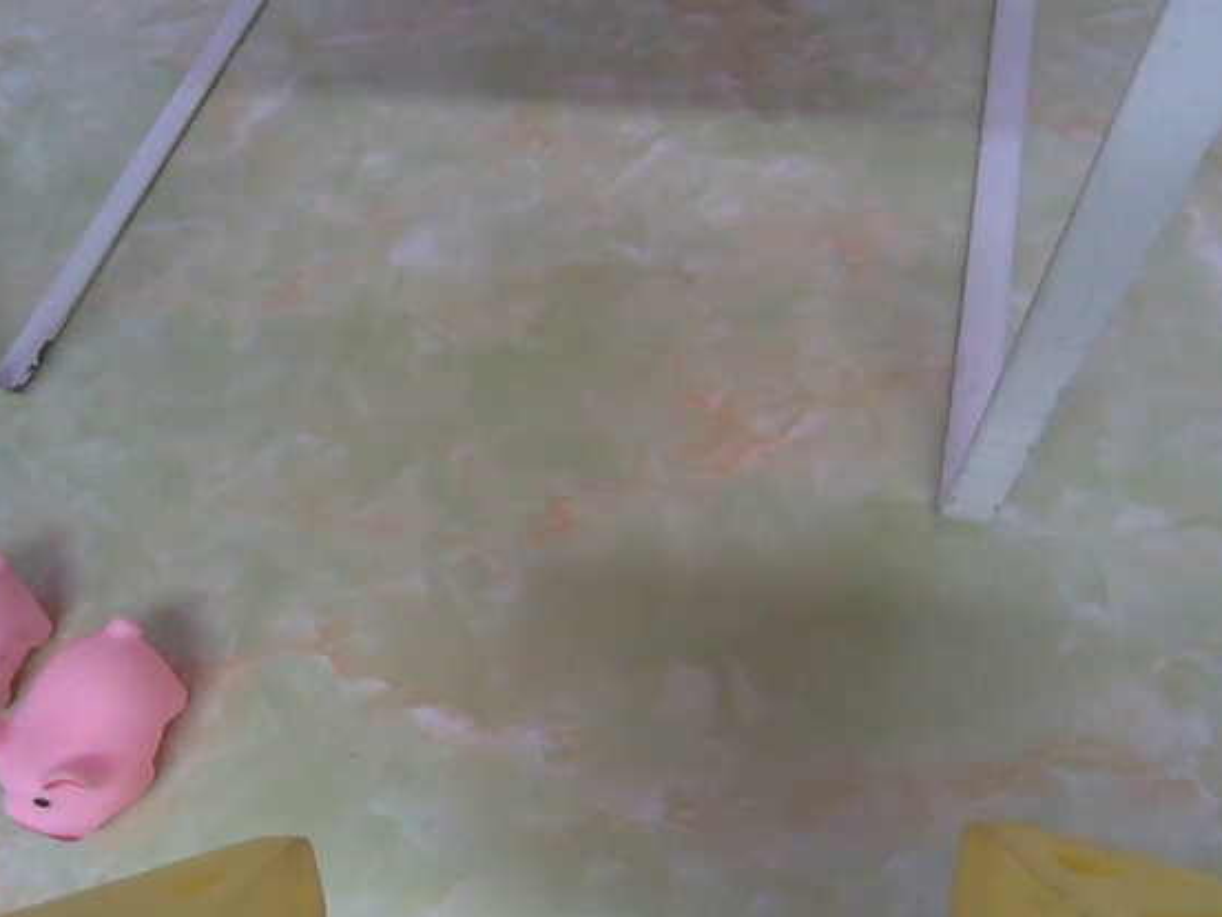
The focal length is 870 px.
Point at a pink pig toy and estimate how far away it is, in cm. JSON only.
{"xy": [76, 751], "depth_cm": 18.5}
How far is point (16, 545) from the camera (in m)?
0.240
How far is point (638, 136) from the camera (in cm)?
28.0
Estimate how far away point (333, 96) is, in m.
0.307
